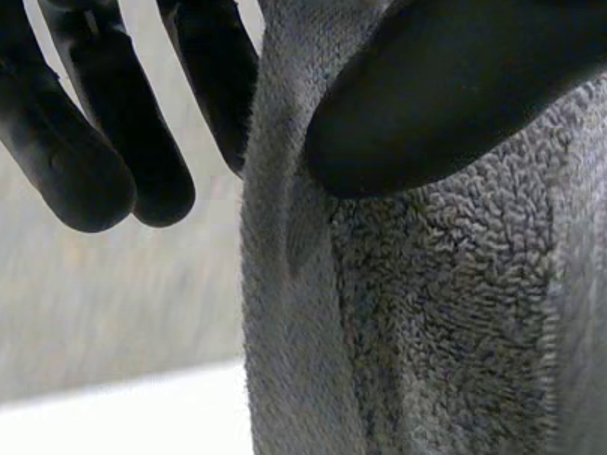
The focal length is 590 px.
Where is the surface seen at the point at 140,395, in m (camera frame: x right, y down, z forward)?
(-0.164, 0.169, 0.580)

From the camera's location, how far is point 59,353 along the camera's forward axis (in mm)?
587

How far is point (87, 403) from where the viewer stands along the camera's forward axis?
0.573 m

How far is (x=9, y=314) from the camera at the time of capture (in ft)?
1.858

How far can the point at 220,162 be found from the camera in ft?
2.040

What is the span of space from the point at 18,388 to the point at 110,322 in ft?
0.367

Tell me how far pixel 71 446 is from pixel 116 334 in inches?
5.40

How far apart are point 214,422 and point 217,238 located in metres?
0.197

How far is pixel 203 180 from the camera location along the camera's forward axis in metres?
0.618

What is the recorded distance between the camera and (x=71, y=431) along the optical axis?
516mm

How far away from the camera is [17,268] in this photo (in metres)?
0.564

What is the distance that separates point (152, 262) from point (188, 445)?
20.2 centimetres

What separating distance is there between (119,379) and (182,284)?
0.392ft

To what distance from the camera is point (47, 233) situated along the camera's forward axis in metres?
0.570

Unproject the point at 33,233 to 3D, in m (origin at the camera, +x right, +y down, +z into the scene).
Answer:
(-0.267, 0.006, 0.566)

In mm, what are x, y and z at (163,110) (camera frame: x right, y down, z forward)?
(-145, -120, 597)

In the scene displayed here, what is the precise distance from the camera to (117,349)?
60.6 cm
